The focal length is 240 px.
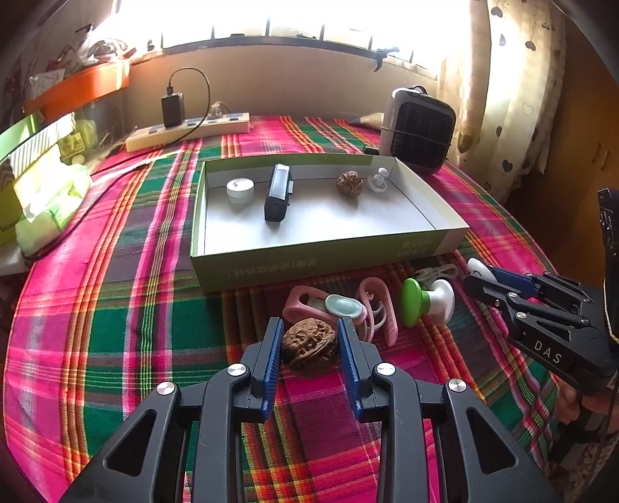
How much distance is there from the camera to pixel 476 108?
364 millimetres

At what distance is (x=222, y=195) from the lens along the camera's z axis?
0.232 metres

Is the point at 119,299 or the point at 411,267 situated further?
the point at 411,267

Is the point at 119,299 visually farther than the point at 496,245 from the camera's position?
No

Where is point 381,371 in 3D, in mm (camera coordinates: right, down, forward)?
(25, 38, 75)

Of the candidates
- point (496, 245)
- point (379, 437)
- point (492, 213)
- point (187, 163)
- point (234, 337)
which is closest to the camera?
point (379, 437)

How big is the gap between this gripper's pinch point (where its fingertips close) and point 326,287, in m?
0.046

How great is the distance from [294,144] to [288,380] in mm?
349

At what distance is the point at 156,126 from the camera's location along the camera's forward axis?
35.6 cm

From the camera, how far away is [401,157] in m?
0.327

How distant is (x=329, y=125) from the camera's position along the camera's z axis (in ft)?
1.576

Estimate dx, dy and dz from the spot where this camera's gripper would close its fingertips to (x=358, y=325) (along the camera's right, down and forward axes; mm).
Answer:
(30, 3, 7)

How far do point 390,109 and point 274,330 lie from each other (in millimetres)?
345

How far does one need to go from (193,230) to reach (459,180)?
0.462 metres

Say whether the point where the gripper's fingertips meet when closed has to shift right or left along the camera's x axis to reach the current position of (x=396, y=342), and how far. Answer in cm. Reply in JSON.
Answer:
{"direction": "right", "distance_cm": 5.9}

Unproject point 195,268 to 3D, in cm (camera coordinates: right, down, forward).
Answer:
(-6.9, 0.4, 13.4)

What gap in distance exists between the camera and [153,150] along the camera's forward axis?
0.322 metres

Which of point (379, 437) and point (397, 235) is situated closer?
point (379, 437)

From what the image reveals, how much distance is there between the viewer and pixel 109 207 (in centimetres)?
20.8

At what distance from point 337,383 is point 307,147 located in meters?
0.341

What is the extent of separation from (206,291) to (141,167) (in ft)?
0.918

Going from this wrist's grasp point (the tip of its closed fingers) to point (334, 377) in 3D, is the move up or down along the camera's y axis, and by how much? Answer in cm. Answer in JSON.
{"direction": "down", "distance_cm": 3.3}

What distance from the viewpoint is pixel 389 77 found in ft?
1.629

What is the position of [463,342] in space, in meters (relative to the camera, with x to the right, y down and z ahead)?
(0.120, 0.061, 0.150)

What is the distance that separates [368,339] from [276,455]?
3.34 inches

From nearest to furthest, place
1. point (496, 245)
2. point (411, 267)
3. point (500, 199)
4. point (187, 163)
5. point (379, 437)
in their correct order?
point (379, 437)
point (411, 267)
point (496, 245)
point (187, 163)
point (500, 199)

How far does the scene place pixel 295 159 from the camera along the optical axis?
9.76 inches
